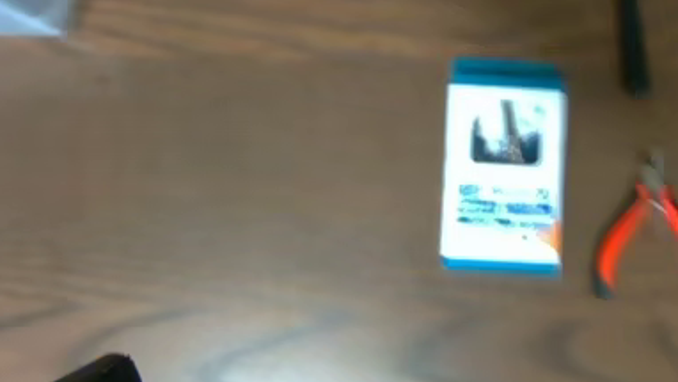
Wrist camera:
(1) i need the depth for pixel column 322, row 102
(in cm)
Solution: It's 41.7 centimeters away.
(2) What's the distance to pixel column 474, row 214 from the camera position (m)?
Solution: About 0.372 meters from the camera.
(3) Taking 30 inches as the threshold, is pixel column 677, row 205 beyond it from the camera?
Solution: Nope
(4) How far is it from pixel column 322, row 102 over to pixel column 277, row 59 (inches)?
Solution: Close to 1.8 inches.
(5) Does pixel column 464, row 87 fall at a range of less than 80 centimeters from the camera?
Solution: Yep
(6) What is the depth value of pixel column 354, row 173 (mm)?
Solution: The depth is 409 millimeters.
